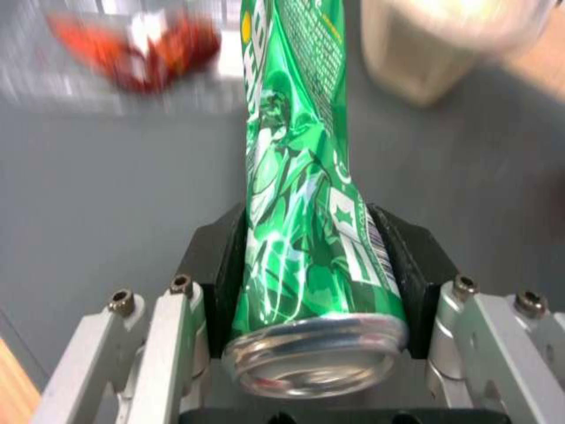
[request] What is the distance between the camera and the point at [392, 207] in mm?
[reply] 188
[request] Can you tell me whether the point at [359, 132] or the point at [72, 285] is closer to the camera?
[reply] point at [72, 285]
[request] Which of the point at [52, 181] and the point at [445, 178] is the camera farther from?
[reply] point at [445, 178]
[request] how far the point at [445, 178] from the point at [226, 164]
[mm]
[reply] 158
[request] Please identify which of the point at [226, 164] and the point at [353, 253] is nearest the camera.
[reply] point at [353, 253]
